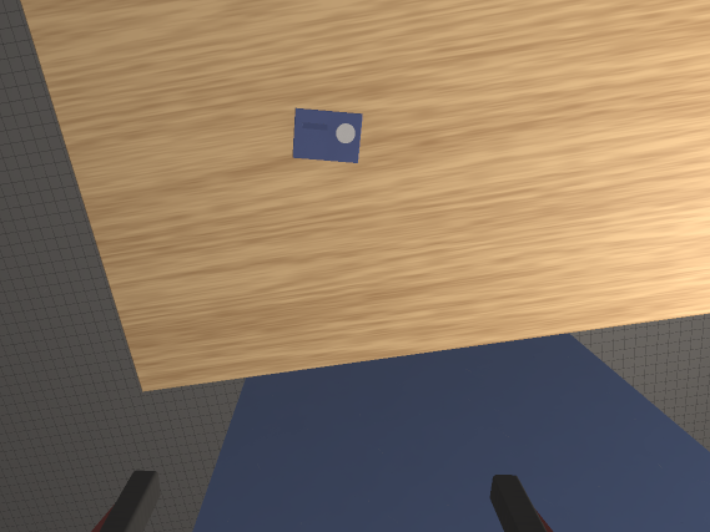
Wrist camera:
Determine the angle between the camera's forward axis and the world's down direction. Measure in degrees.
17

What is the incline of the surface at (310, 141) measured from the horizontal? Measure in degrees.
0

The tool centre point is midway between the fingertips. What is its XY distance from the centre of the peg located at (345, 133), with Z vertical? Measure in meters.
0.10

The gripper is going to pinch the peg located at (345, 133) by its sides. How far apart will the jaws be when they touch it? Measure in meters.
0.02

